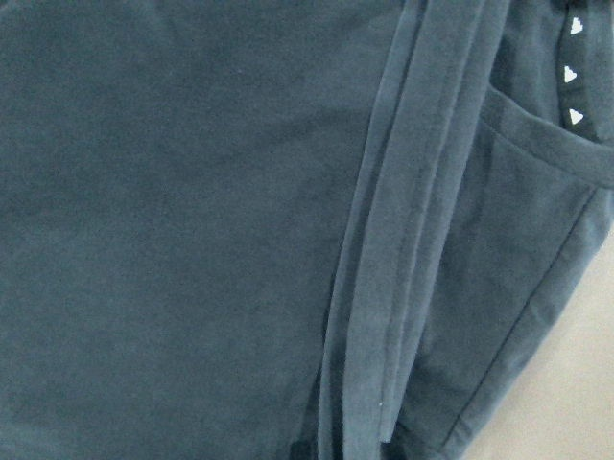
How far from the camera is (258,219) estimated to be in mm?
185

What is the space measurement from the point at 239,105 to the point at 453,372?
0.143 metres

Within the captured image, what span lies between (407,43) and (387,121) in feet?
0.114

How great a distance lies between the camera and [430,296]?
0.179m

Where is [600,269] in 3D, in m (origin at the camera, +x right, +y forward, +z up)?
(0.125, 0.190, -0.018)

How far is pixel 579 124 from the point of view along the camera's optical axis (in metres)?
0.189

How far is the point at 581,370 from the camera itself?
0.186 m

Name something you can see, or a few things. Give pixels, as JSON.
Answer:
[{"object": "folded hem band", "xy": [402, 220]}]

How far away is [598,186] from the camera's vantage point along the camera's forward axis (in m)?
0.181

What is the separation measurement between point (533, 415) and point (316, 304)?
10.2 cm

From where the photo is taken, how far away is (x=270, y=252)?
184mm

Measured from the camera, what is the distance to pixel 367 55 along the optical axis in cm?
19.0

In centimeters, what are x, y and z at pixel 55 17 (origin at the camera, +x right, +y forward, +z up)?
(-10.7, 18.6, 8.9)

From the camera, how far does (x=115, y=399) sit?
6.98 inches

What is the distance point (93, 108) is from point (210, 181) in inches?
2.29
